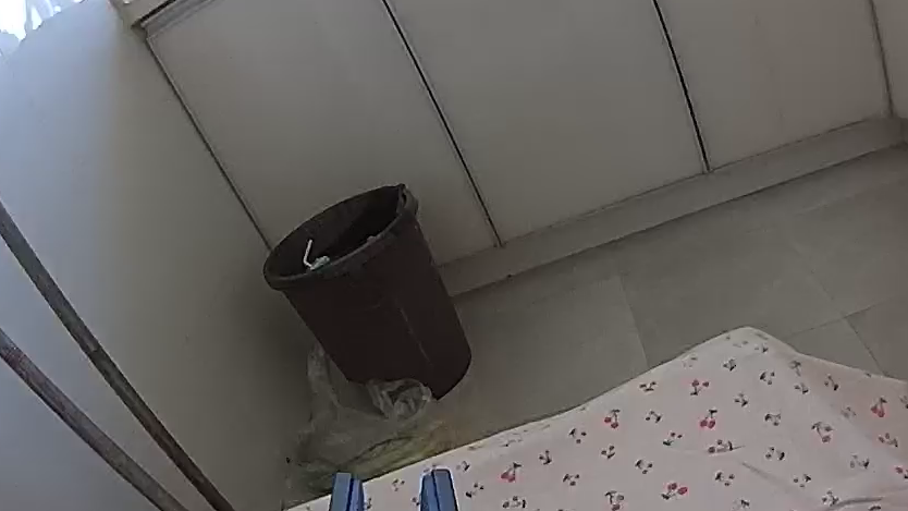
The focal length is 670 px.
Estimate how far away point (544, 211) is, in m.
1.156
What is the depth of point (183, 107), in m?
1.110
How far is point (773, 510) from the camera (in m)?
0.351
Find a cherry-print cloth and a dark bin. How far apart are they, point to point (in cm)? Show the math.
Cherry-print cloth: pixel (749, 498), depth ≈ 36.9 cm
Dark bin: pixel (356, 272), depth ≈ 93.1 cm
Difference in the image plane ≈ 32.9 cm
Depth difference = 93.1 - 36.9 = 56.2 cm
Straight-line distance = √(difference in the image plane² + depth difference²) = √(32.9² + 56.2²) = 65.1 cm
